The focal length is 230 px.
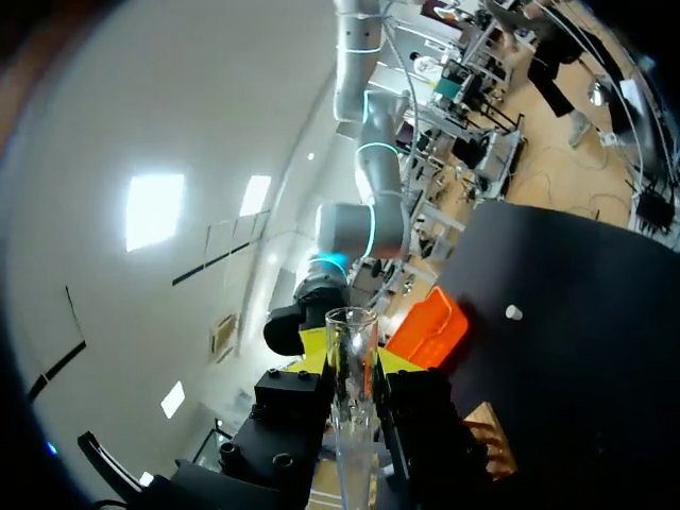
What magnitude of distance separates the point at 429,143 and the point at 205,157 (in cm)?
325.4

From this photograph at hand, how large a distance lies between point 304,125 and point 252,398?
533.7 cm

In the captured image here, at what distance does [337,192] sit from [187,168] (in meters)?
3.897

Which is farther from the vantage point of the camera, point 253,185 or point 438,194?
point 438,194

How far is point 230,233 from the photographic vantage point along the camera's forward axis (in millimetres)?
2730

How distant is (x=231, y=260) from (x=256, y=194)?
1.061 m

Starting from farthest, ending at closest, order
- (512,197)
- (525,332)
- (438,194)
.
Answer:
(438,194)
(512,197)
(525,332)

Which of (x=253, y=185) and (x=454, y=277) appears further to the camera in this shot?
(x=253, y=185)

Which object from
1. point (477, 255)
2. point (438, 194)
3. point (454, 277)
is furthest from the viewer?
point (438, 194)

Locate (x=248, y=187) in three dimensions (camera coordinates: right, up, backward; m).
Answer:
(-1.348, 1.032, -2.615)

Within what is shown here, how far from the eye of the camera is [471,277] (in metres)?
0.513

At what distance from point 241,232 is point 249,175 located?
899mm

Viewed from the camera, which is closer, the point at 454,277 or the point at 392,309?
the point at 454,277

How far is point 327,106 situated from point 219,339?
15.714 ft

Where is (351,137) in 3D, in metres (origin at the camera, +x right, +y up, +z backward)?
(0.003, 3.002, -4.663)

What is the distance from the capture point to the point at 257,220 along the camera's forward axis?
3.441 m

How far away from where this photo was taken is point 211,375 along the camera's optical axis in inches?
146.10

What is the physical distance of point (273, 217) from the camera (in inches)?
149.60

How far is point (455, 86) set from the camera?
1557mm

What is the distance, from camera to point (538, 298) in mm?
271

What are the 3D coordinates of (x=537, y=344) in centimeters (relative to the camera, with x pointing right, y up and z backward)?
(27.6, -11.7, -23.4)

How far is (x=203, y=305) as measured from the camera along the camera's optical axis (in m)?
2.681

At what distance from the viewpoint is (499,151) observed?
1535mm
